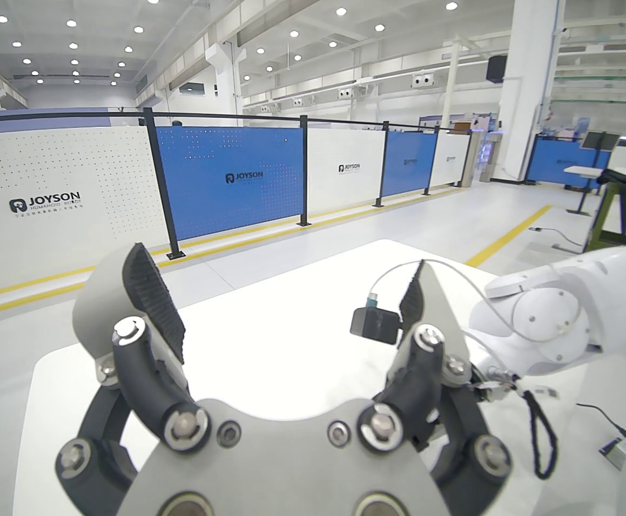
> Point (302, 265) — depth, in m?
2.083 m
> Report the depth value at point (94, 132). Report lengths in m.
1.531 m
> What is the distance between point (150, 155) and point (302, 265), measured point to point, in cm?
141.9 cm
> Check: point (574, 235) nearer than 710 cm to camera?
yes
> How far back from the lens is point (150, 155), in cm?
180.0 cm
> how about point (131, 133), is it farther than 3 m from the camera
no
